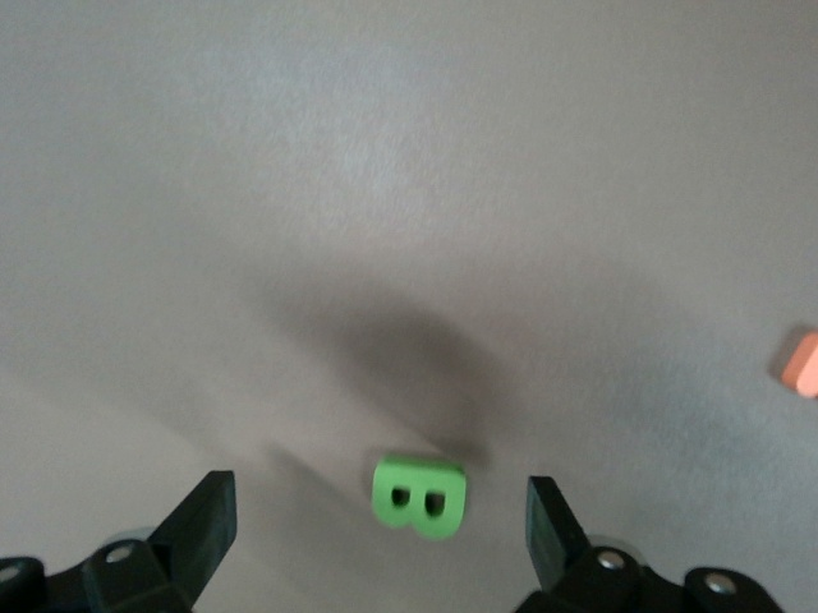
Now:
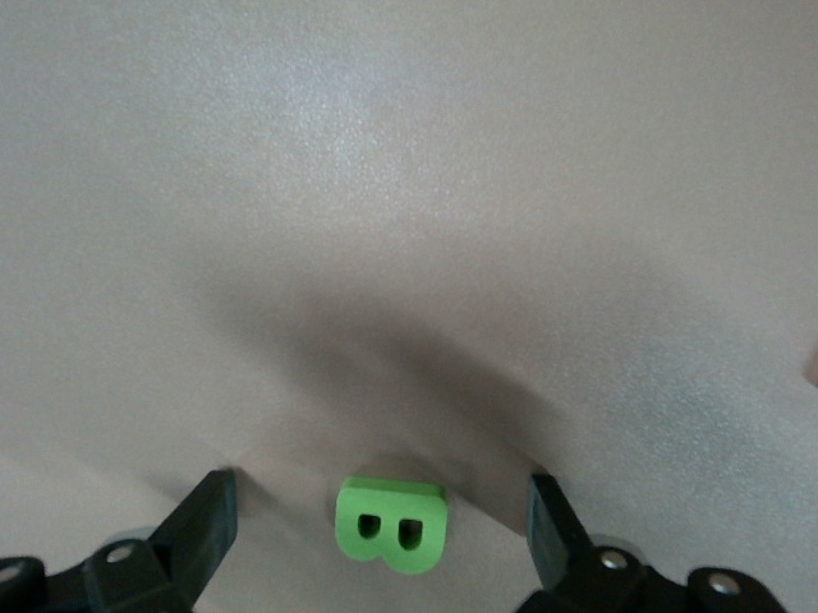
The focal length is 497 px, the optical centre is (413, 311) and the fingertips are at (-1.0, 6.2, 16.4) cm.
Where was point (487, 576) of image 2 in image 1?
[501, 542]
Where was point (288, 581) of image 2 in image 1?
[331, 544]
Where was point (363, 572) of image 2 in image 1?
[395, 537]
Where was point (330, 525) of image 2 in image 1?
[367, 497]
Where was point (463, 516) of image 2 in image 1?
[479, 490]
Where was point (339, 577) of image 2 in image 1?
[375, 540]
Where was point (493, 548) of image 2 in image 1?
[505, 518]
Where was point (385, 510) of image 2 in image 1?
[414, 484]
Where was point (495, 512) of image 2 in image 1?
[507, 487]
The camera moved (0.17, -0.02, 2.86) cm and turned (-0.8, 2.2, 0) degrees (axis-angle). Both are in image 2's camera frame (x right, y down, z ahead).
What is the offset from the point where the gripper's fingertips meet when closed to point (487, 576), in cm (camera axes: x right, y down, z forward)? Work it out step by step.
In image 1: (501, 542)
Lens distortion: small
With the camera's turn undone = (501, 542) rotated by (0.8, -2.2, 0) degrees = (481, 532)
Shift in y = 532 - 576 = -44 px
Pixels from centre = 532 - 311 = 221 px
Depth = (focal length · move down - pixels from centre · move ahead) / shift = (497 · (-0.02) - 221 · 2.86) / (-44) = (-9.94 - 632.06) / (-44) = -642 / (-44) = 14.6 cm
Right of the camera = (x - centre x) · depth / focal length = (487 - 413) · 14.6 / 497 = 2.2 cm
Down from the camera = (y - centre y) · depth / focal length = (576 - 311) · 14.6 / 497 = 7.8 cm
Offset = (right, down, depth) - fingertips = (2.2, 7.8, 14.6) - (-1.0, 6.2, 16.4) = (3.2, 1.6, -1.8) cm
Between the fingers? maybe
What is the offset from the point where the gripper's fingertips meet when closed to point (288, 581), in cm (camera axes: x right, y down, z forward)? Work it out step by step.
In image 1: (331, 544)
Lens distortion: small
With the camera's turn undone = (331, 544) rotated by (0.8, -2.2, 0) degrees = (312, 537)
Shift in y = 537 - 581 = -44 px
Pixels from centre = 537 - 311 = 226 px
Depth = (focal length · move down - pixels from centre · move ahead) / shift = (497 · (-0.02) - 226 · 2.86) / (-44) = (-9.94 - 646.36) / (-44) = -656.3 / (-44) = 14.9 cm
Right of the camera = (x - centre x) · depth / focal length = (288 - 413) · 14.9 / 497 = -3.7 cm
Down from the camera = (y - centre y) · depth / focal length = (581 - 311) · 14.9 / 497 = 8.1 cm
Offset = (right, down, depth) - fingertips = (-3.7, 8.1, 14.9) - (-1.0, 6.2, 16.4) = (-2.7, 1.9, -1.5) cm
Between the fingers? maybe
